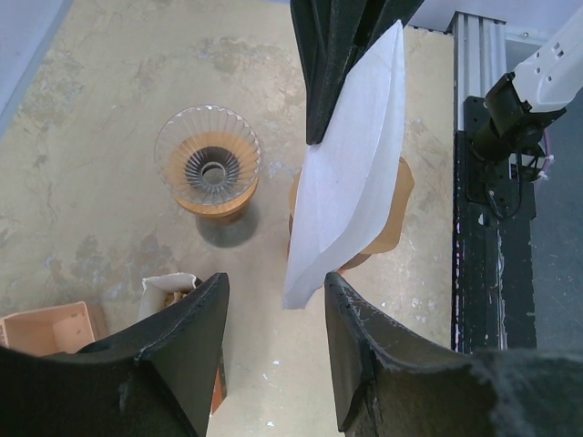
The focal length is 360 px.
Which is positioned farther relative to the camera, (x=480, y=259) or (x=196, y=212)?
(x=480, y=259)

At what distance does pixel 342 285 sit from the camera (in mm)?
126

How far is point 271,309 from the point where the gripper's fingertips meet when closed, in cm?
34.6

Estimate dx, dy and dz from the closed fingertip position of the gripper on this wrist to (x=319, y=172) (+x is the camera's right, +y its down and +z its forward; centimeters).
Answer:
(1.9, -4.7, 1.2)

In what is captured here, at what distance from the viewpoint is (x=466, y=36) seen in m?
0.67

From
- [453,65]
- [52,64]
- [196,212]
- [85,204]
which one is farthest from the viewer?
[453,65]

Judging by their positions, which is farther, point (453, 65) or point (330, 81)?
point (453, 65)

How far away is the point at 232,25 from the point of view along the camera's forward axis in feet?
2.11

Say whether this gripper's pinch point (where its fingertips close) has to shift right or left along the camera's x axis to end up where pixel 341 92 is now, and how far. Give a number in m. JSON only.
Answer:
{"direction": "right", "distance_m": 0.028}

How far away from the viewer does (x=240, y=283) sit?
489mm

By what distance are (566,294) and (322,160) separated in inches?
21.07

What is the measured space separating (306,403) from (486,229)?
0.36 m

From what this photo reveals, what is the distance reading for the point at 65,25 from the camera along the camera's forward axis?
616mm

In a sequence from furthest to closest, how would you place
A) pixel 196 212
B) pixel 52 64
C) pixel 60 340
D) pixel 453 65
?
pixel 453 65 → pixel 52 64 → pixel 60 340 → pixel 196 212

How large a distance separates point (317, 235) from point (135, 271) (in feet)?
1.37

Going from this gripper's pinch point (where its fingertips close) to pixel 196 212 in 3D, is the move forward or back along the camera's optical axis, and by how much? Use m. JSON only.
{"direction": "forward", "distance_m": 0.222}

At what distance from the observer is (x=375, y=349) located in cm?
7.4

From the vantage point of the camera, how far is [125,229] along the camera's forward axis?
50.2 centimetres

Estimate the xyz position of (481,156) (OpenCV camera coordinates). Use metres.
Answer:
(0.296, -0.104, 0.561)

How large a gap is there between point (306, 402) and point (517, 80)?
48.4 cm

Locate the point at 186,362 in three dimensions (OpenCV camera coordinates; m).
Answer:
(-0.026, 0.034, 0.084)

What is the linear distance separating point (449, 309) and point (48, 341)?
1.720 feet

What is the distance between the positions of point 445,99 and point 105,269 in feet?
2.01

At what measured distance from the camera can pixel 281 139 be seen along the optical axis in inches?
22.42

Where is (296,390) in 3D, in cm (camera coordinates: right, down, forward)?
(0.1, 21.4, 44.9)

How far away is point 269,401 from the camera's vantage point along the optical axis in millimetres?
442

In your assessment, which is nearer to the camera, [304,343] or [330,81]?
[330,81]
